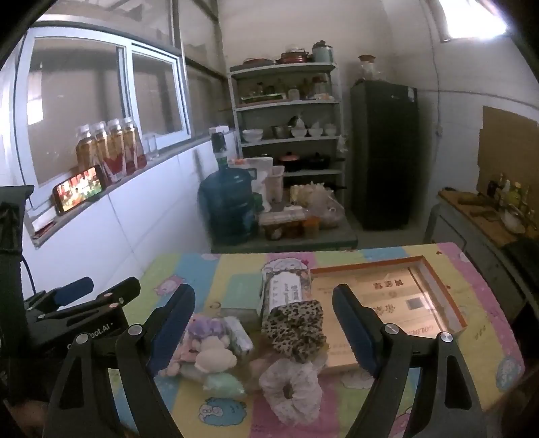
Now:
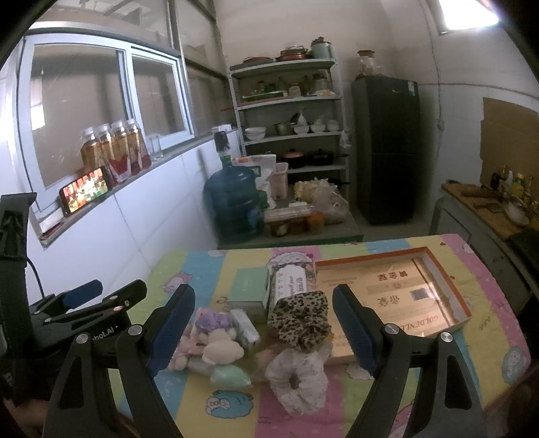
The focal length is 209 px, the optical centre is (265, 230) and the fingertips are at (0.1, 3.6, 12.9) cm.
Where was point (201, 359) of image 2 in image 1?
[194, 366]
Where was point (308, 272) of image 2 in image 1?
[303, 280]
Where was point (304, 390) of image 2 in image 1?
[299, 400]
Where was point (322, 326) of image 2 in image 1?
[317, 337]
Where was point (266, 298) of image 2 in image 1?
[261, 305]
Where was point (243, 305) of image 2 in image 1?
[237, 312]
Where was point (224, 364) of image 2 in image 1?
[217, 372]
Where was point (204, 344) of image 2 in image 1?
[197, 351]
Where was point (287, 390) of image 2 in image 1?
[281, 400]
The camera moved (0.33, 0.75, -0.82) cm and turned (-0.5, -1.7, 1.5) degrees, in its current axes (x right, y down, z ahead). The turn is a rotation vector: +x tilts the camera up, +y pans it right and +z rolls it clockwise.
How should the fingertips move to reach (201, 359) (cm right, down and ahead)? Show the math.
In image 1: (194, 366)
Lens distortion: too large to triangulate
Estimated depth ≈ 28.1 cm
Right of the camera ≈ -10.2 cm
Down from the camera ≈ 20.9 cm
From the fingertips = (right, down, depth) - fingertips = (-10.2, 20.9, 28.1) - (0.1, 3.6, 12.9) = (-10.3, 17.3, 15.2) cm
Between the fingers? no
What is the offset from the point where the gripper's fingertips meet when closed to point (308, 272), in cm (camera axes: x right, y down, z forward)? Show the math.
In image 1: (303, 280)
Lens distortion: small
Without the rotation = (303, 280) rotated by (0.5, 1.7, -1.5) degrees = (311, 277)
Shift in y = 277 - 272 = 5 px, too small to triangulate
Estimated depth ≈ 38.1 cm
Right of the camera ≈ 8.1 cm
Down from the camera ≈ 7.8 cm
From the fingertips = (right, down, depth) - fingertips = (8.1, 7.8, 38.1) - (0.1, 3.6, 12.9) = (8.0, 4.2, 25.2) cm
Between the fingers? no
